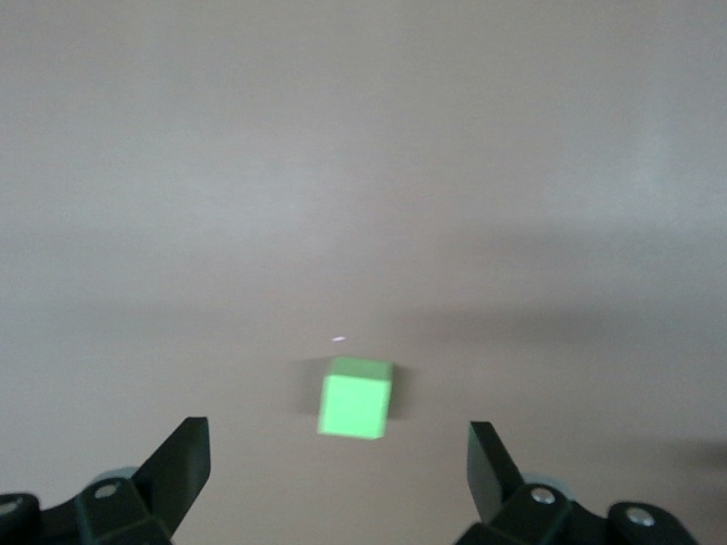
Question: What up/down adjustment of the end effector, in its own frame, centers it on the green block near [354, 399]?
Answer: down: 7.8 centimetres

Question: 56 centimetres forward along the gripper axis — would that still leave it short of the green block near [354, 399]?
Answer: no

